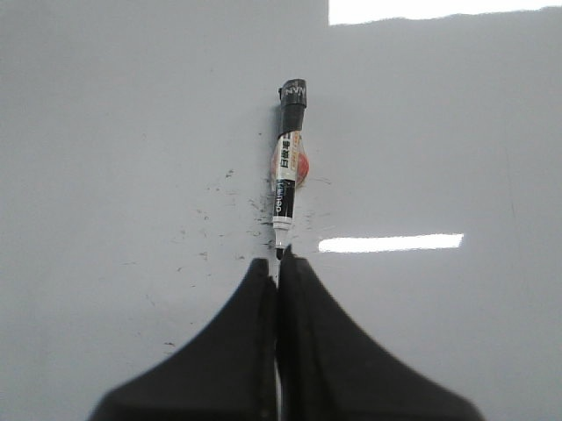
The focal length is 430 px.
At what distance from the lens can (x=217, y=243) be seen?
1.101 ft

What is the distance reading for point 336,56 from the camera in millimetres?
360

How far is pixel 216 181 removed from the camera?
34.5cm

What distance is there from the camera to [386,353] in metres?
0.08

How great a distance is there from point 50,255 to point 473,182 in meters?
0.34

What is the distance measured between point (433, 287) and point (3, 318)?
32.7 cm

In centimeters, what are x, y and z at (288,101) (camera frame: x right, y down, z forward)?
(0.5, -6.8, 32.5)

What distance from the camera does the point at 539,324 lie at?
0.32m

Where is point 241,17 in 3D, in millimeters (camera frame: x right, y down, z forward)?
(-35, -148, 368)

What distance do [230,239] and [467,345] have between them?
0.19 m

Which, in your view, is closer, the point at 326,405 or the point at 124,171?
the point at 326,405

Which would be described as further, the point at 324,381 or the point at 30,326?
the point at 30,326

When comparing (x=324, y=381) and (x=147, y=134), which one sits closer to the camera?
(x=324, y=381)

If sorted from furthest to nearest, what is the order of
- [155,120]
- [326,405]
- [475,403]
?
[155,120]
[475,403]
[326,405]

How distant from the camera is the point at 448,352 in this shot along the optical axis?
1.041ft

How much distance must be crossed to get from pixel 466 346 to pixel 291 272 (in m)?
0.26

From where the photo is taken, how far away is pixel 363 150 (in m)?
0.35

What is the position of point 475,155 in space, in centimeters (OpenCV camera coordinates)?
(15.4, -2.8, 34.3)

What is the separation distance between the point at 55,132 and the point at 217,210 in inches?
5.87

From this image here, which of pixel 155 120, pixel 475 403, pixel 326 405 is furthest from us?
pixel 155 120

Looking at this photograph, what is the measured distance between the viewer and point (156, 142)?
351mm

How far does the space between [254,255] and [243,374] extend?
0.27m

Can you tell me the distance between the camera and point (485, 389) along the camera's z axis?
0.31m
